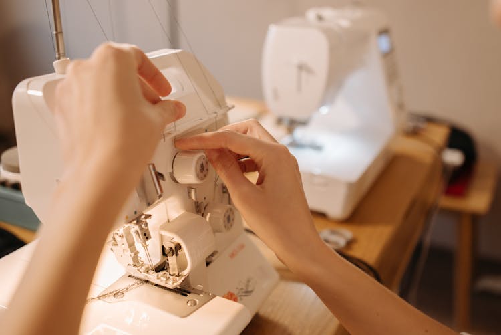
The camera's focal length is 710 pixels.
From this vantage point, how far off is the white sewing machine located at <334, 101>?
around 41.8 inches
